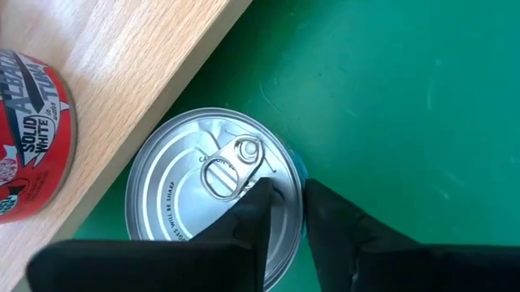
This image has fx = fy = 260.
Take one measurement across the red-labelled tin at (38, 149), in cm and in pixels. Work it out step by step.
Physical size ≈ 7.0 cm
Opposite edges: (38, 60), (38, 212)
Size in pixels = 212 - 60 = 152 px
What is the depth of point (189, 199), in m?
0.113
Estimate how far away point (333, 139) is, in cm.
13.0
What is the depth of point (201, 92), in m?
0.150
